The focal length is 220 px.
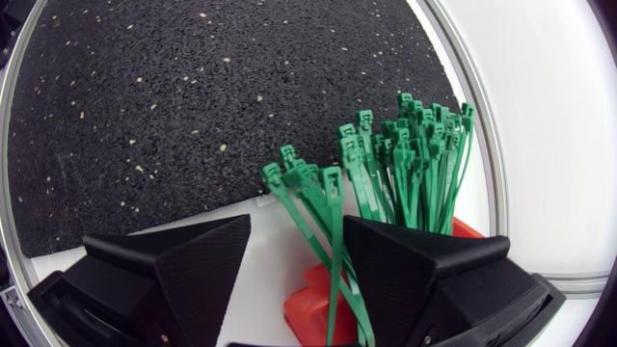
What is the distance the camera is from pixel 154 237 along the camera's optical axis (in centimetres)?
5.5

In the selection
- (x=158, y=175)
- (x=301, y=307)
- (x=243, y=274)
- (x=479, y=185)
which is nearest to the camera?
(x=301, y=307)

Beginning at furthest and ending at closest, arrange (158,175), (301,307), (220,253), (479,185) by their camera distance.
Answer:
(479,185), (158,175), (301,307), (220,253)

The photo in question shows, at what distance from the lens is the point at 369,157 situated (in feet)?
0.371

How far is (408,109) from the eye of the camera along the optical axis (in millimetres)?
113

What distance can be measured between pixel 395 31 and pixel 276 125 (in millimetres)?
223

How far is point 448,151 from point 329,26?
0.563ft

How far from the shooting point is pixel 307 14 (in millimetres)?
189

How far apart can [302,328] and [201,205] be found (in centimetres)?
10.1

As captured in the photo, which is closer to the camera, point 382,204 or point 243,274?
point 382,204

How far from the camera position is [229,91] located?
154 mm

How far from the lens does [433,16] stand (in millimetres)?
307

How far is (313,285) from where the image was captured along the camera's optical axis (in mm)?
109

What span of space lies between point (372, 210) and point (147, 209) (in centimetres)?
14.4

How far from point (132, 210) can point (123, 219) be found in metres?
0.011

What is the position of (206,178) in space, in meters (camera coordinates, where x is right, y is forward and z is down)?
(-0.064, 0.141, 0.011)

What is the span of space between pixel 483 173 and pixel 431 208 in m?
0.331

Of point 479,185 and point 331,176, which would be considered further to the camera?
point 479,185

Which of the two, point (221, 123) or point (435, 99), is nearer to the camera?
point (221, 123)

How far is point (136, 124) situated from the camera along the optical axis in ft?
0.413

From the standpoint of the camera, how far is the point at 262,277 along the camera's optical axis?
0.155 metres

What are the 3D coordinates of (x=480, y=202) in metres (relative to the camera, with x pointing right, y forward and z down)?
(0.326, 0.290, 0.073)

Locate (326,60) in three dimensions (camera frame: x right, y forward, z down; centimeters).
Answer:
(2.5, 18.8, -9.6)
